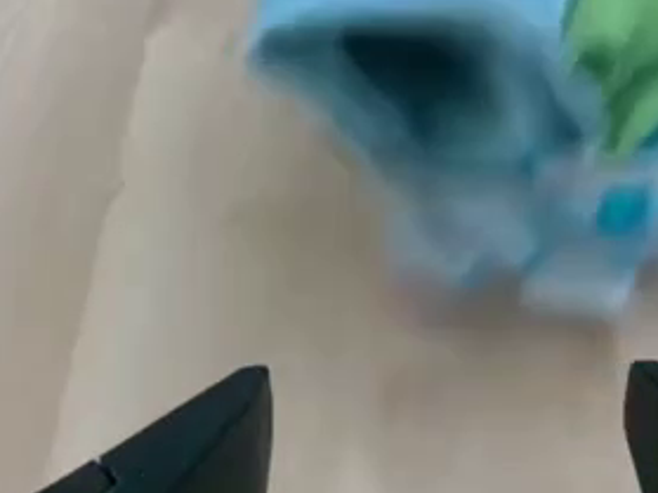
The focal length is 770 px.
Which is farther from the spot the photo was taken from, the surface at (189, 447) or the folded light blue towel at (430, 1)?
the folded light blue towel at (430, 1)
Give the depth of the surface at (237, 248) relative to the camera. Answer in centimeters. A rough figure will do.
roughly 29 cm
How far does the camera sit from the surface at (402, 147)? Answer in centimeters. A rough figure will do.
roughly 23 cm
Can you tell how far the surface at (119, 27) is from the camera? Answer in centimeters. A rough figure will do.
roughly 36 cm
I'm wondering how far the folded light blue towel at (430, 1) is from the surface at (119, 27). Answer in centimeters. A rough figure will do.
roughly 21 cm
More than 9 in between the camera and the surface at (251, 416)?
no
